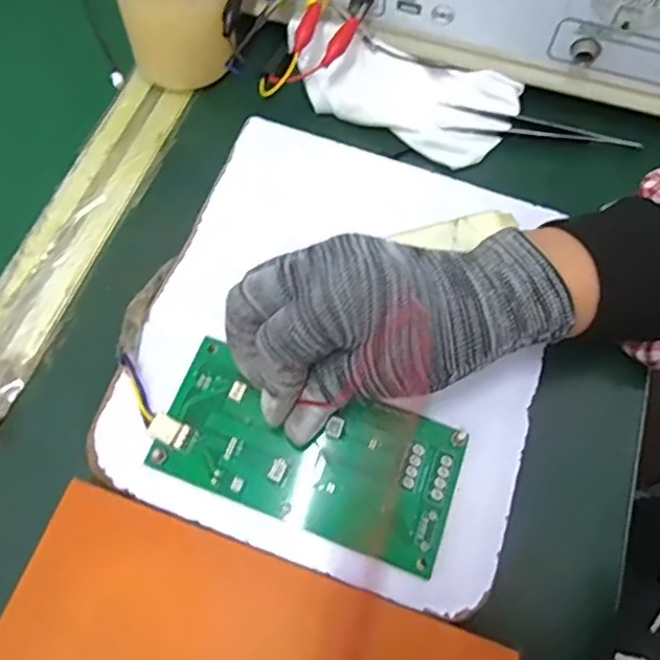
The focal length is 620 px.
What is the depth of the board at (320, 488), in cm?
28.1
